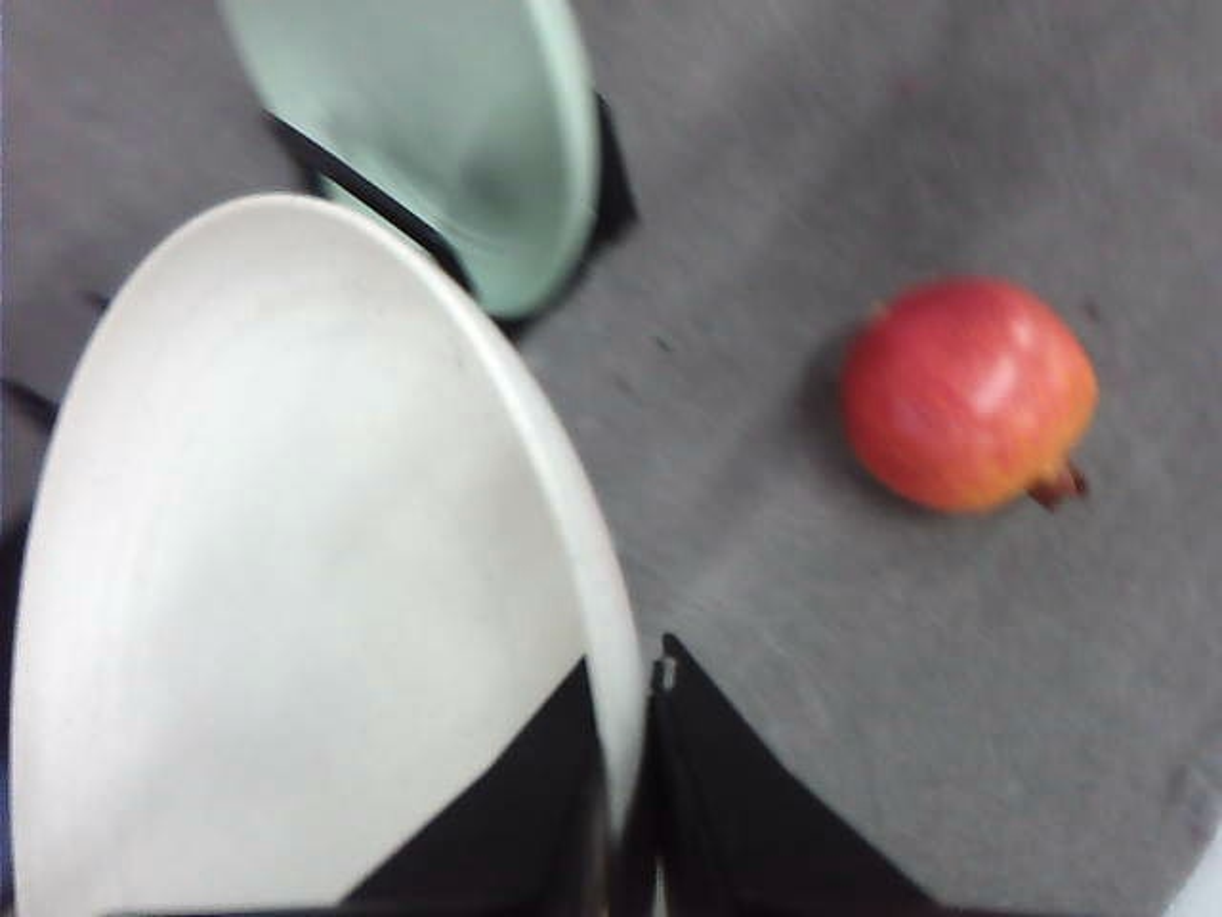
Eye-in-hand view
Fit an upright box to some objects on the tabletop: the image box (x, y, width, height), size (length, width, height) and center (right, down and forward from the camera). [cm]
1. red pomegranate: [842, 277, 256, 235]; [7.3, 7.2, 7.2]; [11.9, -1.6, 29.8] cm

